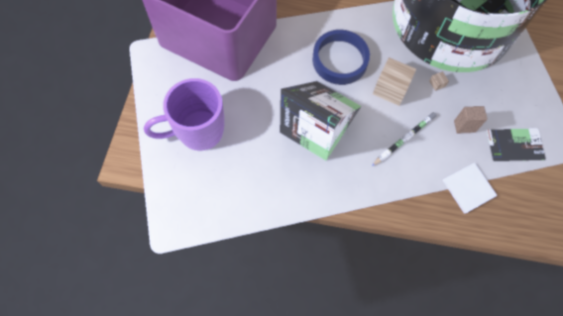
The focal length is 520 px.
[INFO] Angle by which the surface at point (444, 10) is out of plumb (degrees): 0
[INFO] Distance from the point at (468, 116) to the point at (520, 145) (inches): 4.5
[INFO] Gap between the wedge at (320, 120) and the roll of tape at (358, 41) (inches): 0.3
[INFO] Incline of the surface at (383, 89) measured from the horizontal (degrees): 90
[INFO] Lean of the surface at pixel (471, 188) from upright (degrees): 90
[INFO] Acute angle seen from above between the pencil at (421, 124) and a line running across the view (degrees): 39
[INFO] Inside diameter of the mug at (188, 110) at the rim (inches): 2.7
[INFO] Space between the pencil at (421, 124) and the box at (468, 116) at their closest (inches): 1.1
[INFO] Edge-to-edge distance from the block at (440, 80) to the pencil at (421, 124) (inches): 1.6
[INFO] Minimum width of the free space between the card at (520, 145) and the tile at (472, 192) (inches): 1.2
